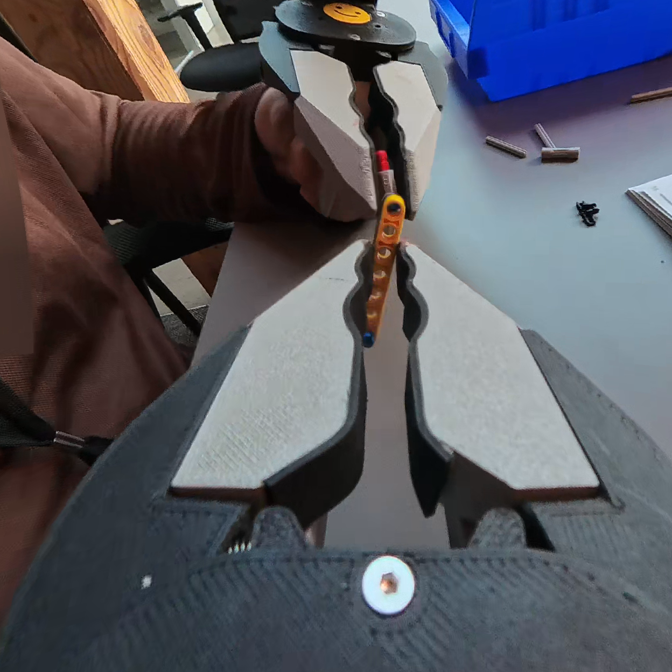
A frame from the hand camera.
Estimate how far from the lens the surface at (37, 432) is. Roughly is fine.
24 cm
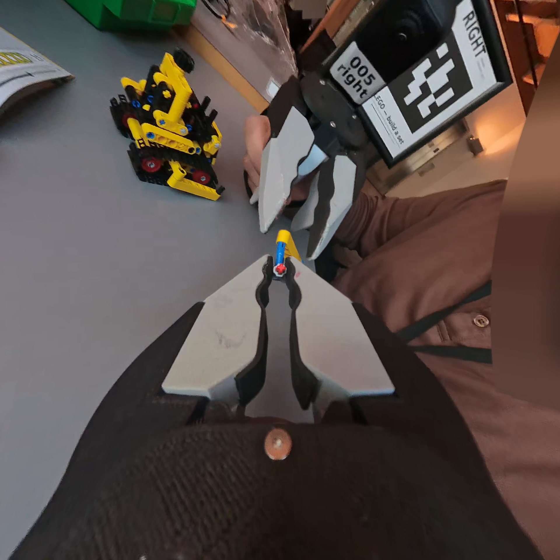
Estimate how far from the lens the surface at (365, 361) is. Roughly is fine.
7 cm
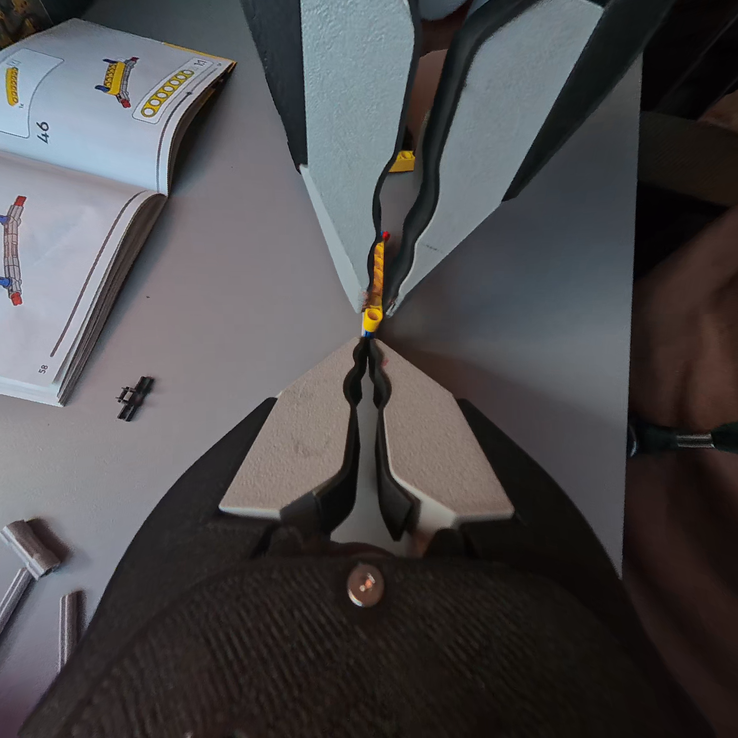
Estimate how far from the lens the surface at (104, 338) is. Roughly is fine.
15 cm
